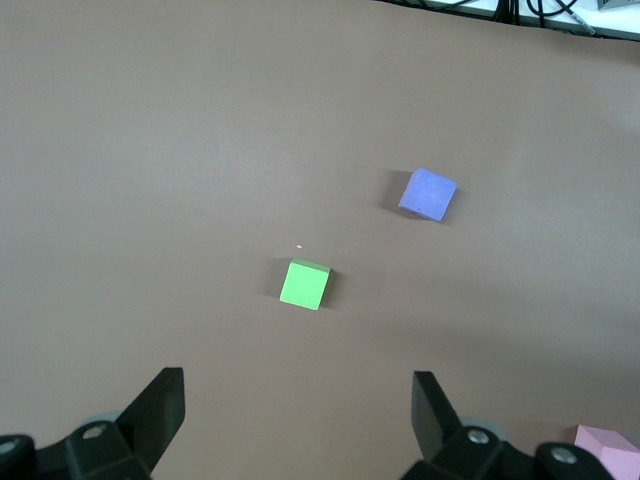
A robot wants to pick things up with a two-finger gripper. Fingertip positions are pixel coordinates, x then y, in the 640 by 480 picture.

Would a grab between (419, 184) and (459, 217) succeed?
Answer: No

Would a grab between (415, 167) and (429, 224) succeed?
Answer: Yes

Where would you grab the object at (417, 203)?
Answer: [[399, 185], [450, 206]]

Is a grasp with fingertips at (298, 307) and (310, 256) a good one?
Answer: Yes

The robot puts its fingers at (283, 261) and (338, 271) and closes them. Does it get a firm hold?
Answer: Yes

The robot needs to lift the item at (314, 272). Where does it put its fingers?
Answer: [[282, 275], [330, 290]]

